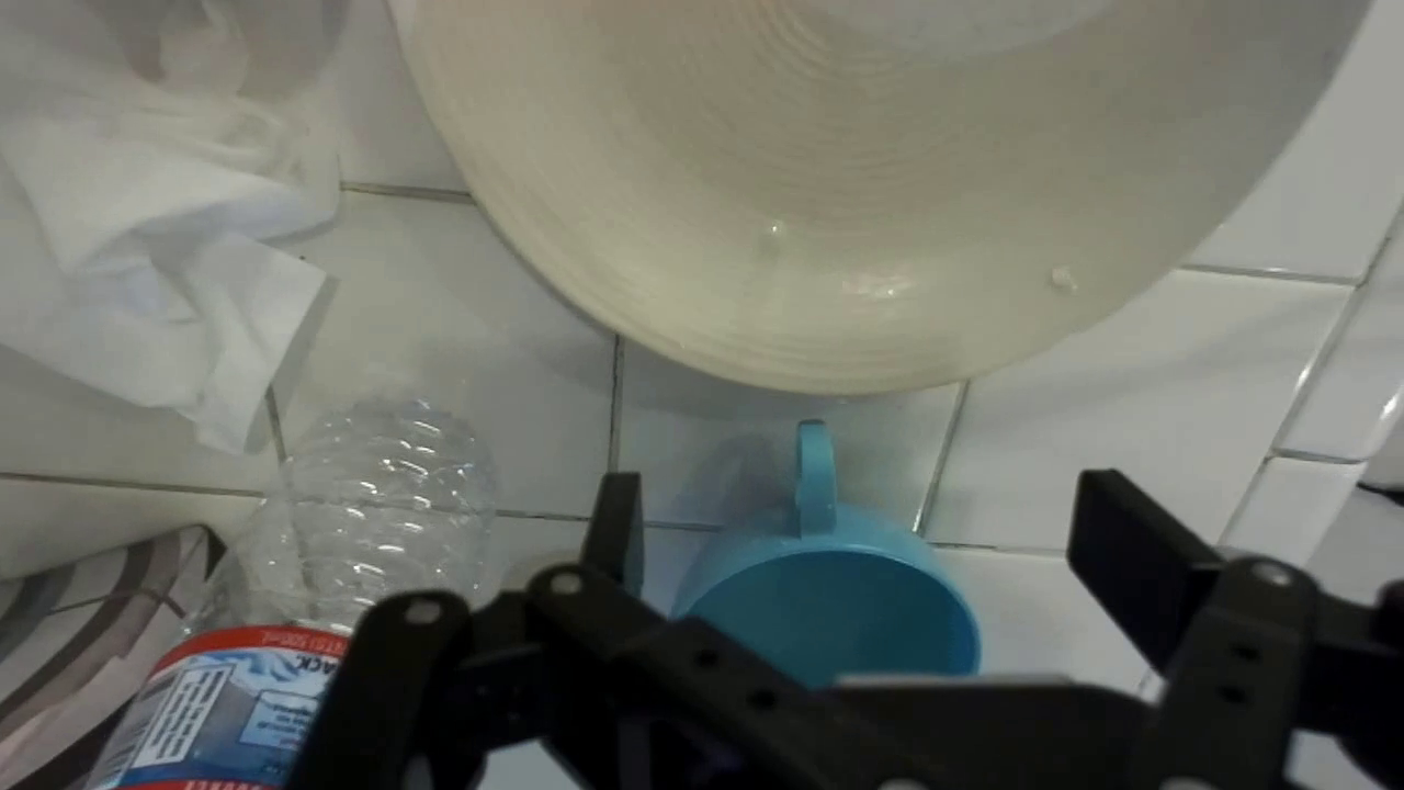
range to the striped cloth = 25.1 cm
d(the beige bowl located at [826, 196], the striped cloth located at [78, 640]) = 26.5 cm
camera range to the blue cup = 28.9 cm
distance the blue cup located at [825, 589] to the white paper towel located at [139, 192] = 23.5 cm
